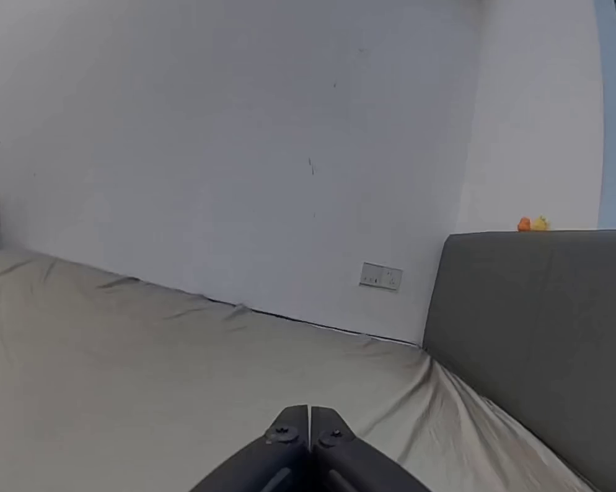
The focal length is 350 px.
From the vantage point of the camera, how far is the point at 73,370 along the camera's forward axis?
55.9cm

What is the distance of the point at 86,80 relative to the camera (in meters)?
1.399

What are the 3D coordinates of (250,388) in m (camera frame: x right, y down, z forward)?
(-0.125, 0.305, 0.705)

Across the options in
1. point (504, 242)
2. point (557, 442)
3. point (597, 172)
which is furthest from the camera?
point (504, 242)

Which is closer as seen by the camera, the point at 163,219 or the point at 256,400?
the point at 256,400

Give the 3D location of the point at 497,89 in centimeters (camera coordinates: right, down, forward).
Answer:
(79.7, -67.1, 125.6)

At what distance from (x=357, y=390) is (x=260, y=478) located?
821 millimetres

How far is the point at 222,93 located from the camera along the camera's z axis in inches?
56.41

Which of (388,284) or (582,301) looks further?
(388,284)

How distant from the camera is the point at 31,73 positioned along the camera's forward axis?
54.35 inches

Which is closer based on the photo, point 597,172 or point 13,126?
point 597,172

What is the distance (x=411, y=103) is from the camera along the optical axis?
146.5 cm

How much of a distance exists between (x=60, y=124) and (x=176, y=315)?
3.910ft

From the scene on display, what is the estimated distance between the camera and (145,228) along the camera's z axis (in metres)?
1.434

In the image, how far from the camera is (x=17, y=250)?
4.303ft

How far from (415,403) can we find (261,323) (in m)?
0.661

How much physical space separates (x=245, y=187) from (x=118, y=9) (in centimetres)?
122.8

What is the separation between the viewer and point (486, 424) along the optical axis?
0.694 m

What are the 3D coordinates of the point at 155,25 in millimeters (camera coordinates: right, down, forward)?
(-742, -1087, 1409)

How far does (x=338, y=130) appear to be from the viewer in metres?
1.457

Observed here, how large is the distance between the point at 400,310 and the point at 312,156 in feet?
2.507

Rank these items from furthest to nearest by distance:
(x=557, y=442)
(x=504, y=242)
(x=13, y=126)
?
(x=13, y=126) > (x=504, y=242) > (x=557, y=442)

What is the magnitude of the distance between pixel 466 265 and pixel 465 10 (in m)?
1.370
